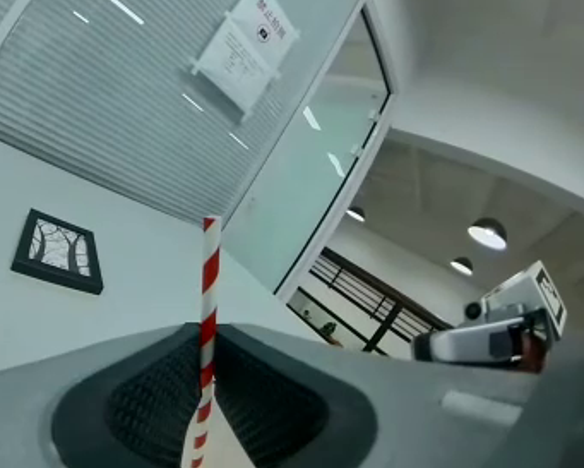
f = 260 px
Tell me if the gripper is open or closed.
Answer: The gripper looks closed, with its dark textured fingers pinched together around something thin.
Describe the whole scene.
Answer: The view is tilted and looks up into an indoor space with pale walls, a glass panel, a slatted window with a paper notice and round hanging lamps. In the foreground, dark gripper fingers hold a red and white striped straw. A blurry white and grey device is visible on the right, with a dark railing behind it.
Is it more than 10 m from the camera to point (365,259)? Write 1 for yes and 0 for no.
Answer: 0
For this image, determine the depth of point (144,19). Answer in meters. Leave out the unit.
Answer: 0.52
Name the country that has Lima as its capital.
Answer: Lima is the capital of Peru.
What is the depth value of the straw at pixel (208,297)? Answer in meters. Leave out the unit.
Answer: 0.10
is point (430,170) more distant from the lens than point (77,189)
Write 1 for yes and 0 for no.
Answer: 1
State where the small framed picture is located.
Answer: The small framed picture is on the white wall at the left, below the window with the horizontal slats.
